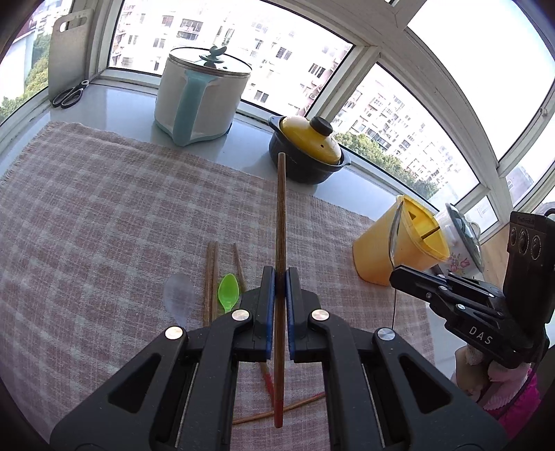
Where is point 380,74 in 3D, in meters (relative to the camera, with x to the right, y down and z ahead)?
(0.273, -0.388, 0.427)

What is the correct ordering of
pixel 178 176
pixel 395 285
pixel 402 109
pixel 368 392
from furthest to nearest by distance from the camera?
pixel 402 109 → pixel 178 176 → pixel 395 285 → pixel 368 392

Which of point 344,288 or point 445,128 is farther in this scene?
point 445,128

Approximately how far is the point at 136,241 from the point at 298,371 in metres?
0.255

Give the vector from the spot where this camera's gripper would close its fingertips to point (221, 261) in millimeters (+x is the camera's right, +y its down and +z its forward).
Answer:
(-72, 19, 130)

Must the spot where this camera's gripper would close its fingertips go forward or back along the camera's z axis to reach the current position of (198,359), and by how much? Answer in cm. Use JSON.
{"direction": "back", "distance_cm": 6.8}

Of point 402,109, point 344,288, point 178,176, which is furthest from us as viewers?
point 402,109

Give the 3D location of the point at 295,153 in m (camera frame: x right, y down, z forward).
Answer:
(0.030, -0.120, 0.377)

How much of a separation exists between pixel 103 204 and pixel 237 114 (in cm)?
40.0

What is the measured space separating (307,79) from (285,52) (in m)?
0.096

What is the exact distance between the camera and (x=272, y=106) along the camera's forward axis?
1.740 feet

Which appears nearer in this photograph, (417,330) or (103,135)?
(103,135)

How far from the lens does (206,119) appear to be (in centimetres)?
32.7

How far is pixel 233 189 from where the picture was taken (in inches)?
13.41

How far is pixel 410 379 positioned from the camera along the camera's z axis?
0.153 feet

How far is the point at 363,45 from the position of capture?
0.344m

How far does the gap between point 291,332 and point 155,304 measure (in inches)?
7.41

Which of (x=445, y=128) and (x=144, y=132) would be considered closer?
(x=144, y=132)

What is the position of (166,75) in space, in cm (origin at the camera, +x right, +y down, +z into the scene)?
(-19.1, -24.5, 26.7)

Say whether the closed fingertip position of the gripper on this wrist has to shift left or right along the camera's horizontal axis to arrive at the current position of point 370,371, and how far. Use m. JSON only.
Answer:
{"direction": "right", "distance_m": 0.035}

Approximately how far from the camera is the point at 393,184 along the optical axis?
27.49 inches

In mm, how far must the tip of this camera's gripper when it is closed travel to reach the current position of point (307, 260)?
203

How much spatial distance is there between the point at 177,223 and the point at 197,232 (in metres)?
0.031

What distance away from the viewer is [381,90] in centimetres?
46.6

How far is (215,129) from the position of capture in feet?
1.203

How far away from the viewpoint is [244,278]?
10.20 inches

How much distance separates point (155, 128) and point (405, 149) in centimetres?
73.6
